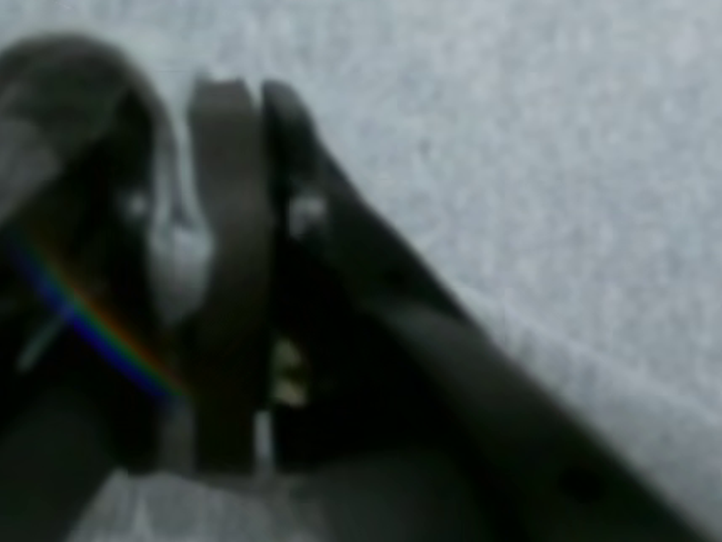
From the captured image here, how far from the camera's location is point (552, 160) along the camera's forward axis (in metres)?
0.204

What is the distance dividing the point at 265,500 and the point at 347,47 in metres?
0.087

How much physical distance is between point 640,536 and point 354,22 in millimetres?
136

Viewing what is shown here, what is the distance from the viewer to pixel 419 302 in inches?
3.28

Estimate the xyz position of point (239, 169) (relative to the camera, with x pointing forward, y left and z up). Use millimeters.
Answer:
(99, 13, 11)

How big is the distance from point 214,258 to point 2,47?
7.5cm

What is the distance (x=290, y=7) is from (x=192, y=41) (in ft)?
0.074

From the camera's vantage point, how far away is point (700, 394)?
218mm

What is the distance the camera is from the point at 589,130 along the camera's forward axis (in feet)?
0.690

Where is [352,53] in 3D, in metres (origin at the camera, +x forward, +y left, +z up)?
(0.181, 0.002, 0.044)

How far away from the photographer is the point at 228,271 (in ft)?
0.317

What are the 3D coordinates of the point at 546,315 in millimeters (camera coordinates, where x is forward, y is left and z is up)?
(199, -36, -8)

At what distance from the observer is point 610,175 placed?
0.212 metres

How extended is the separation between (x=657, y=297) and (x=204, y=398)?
0.140 meters

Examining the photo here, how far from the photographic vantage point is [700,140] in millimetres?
227

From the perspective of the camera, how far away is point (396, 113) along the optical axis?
0.186 meters

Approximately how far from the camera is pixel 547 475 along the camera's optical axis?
6.8cm
